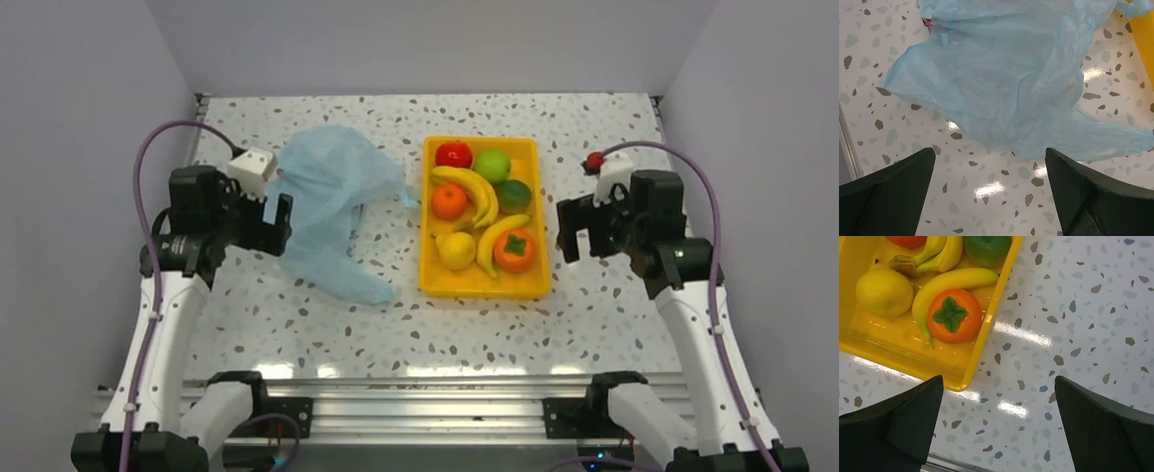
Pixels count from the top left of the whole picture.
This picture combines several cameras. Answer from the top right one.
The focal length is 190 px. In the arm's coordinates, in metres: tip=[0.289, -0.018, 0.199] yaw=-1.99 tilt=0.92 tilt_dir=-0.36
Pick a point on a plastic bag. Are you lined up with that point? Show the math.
Plastic bag: at (1006, 83)
Spot straight below the gripper: (997, 145)
Error right in the image ≈ 0.011 m
Error up in the image ≈ 0.077 m
Image right, in the arm's axes = (cos(yaw), sin(yaw)) = (cos(-1.99), sin(-1.99)) = (-0.407, -0.913)
Image up, in the arm's axes = (-sin(yaw), cos(yaw)) = (0.913, -0.407)
Move = error right · image right + error up · image up = 0.011 · (-0.407, -0.913) + 0.077 · (0.913, -0.407) = (0.066, -0.041) m
Target = tip + move = (0.289, -0.018) + (0.066, -0.041) = (0.355, -0.059) m
Length of the move = √(0.066² + (-0.041)²) = 0.078 m
Lined up (within 0.02 m)? 0.078 ≥ 0.02, so no
